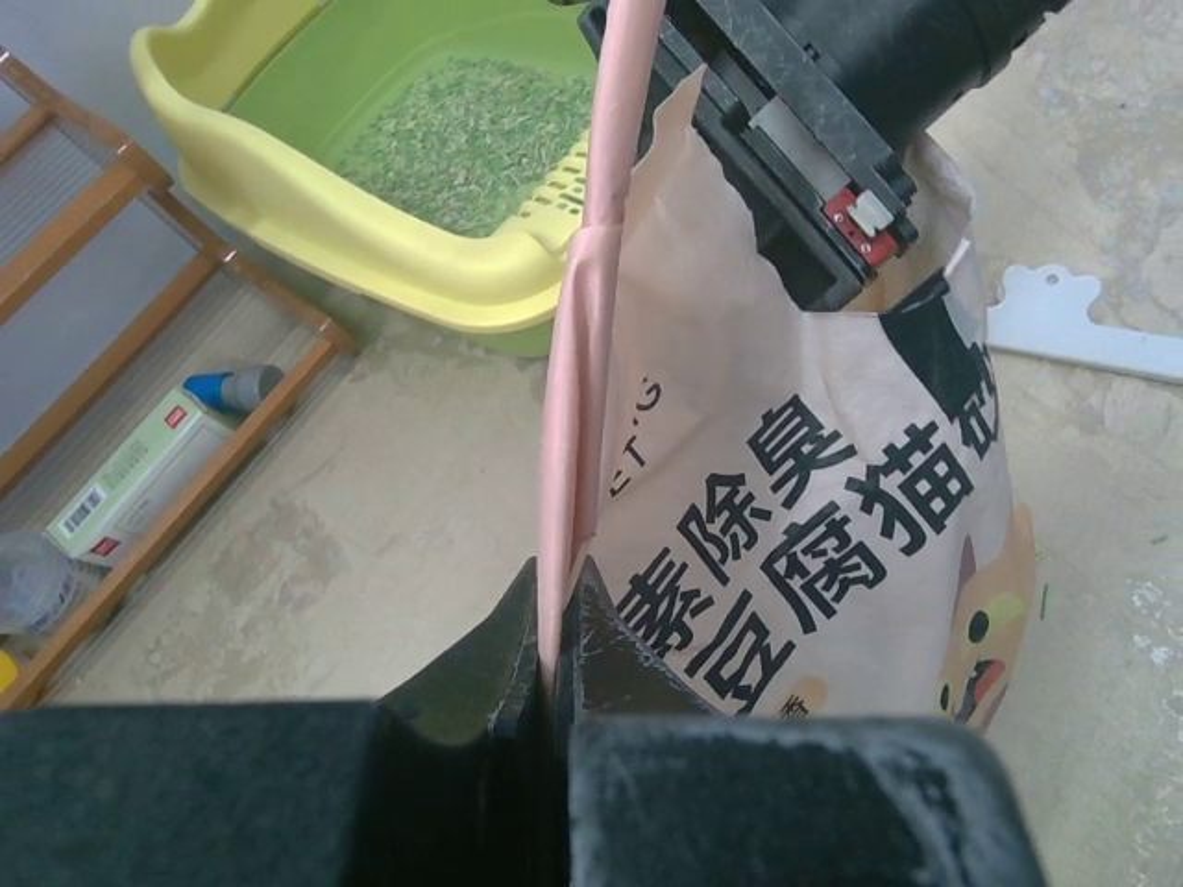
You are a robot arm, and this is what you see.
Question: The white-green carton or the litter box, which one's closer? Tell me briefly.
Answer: The closer one is the white-green carton.

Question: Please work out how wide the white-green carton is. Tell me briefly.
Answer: 4.4 centimeters or so.

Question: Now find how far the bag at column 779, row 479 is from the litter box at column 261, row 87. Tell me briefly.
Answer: About 53.8 centimeters.

